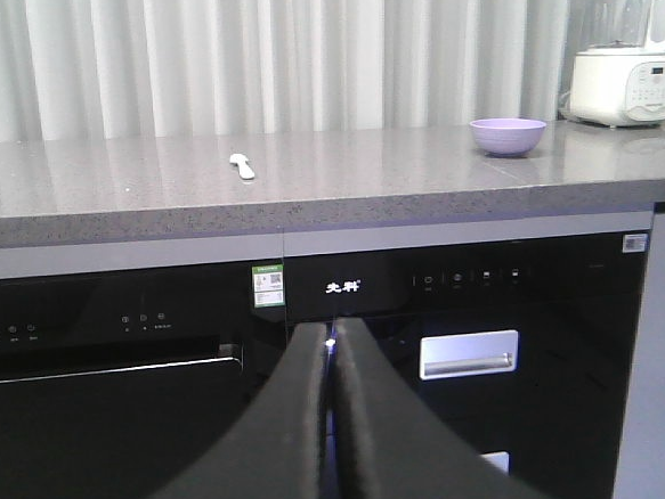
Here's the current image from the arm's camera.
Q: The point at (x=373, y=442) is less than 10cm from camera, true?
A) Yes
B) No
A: A
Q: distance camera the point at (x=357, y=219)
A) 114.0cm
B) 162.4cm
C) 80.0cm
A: C
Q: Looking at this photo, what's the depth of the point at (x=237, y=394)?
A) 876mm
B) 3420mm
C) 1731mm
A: A
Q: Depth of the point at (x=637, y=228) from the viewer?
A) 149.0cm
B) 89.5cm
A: B
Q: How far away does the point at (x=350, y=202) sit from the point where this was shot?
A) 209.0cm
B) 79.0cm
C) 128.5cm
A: B
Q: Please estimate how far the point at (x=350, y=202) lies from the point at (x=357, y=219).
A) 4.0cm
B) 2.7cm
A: B
